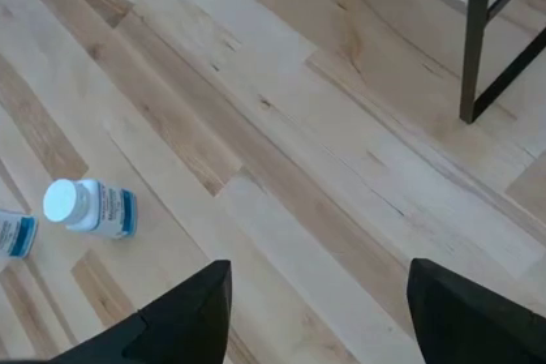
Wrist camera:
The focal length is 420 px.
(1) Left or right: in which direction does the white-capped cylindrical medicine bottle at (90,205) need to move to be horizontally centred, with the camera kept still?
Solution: right
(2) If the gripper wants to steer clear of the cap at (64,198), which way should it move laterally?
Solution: right
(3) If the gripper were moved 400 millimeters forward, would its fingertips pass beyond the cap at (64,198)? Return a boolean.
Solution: true
